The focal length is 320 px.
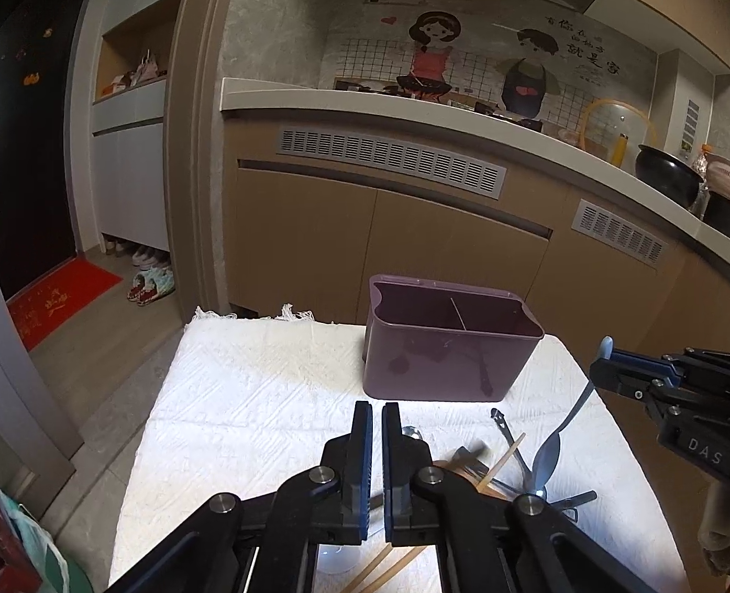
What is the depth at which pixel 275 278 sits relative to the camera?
3.414ft

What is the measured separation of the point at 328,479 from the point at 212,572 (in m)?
0.04

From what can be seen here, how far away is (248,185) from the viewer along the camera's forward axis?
2.964 ft

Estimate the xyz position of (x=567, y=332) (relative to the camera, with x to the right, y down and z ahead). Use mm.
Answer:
(570, 89, 777)

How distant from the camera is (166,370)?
952 mm

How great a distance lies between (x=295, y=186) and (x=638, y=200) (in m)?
0.90

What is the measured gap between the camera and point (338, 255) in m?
0.92

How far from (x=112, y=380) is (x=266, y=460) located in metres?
1.01

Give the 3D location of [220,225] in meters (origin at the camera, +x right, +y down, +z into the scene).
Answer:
(-0.482, -0.246, 0.989)

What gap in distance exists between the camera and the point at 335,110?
0.70 metres

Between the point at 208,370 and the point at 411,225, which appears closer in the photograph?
the point at 208,370

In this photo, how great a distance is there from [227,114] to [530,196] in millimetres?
875

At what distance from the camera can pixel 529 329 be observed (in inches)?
13.30

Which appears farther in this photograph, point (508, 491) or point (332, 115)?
point (332, 115)

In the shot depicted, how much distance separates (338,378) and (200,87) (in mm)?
858

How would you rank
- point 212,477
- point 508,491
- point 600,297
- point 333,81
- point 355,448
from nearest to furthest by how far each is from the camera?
point 355,448 → point 212,477 → point 508,491 → point 600,297 → point 333,81

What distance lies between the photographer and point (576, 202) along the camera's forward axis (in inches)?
24.66

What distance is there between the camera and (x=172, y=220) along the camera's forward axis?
89.6cm

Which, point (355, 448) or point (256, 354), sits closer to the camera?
point (355, 448)

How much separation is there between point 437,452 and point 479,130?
25.47 inches

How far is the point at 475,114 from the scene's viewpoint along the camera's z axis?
1.973ft

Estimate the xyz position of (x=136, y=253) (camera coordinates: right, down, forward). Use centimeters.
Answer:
(-131.7, -28.1, 151.9)

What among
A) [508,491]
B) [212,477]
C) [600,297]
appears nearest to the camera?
[212,477]
